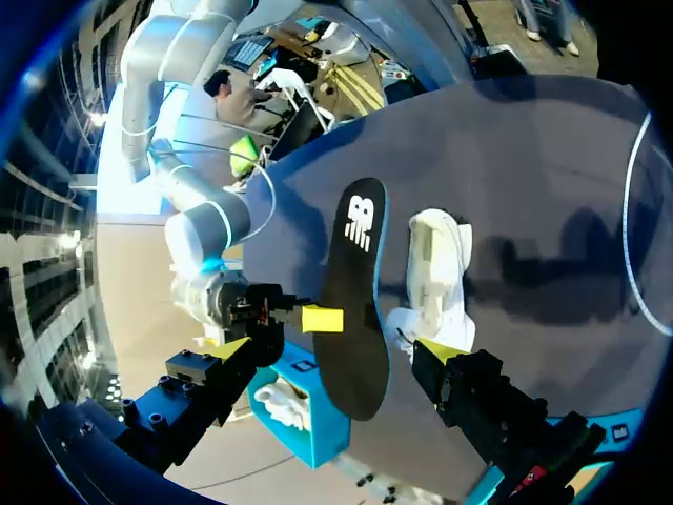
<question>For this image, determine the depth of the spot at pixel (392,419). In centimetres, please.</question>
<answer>40.6 centimetres</answer>
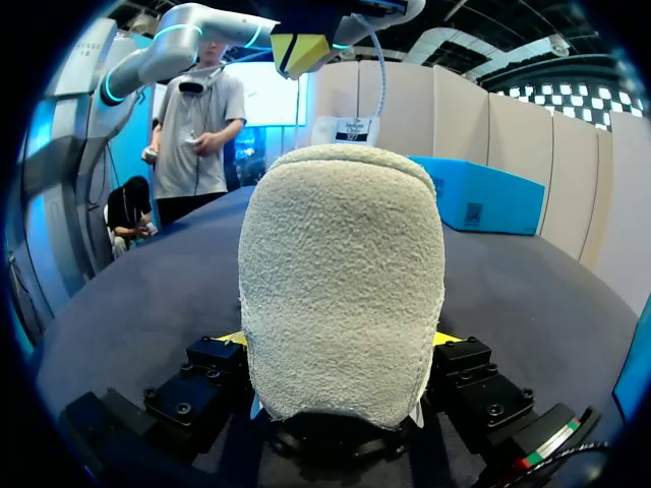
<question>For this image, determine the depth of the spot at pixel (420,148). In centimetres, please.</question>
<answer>161.2 centimetres</answer>
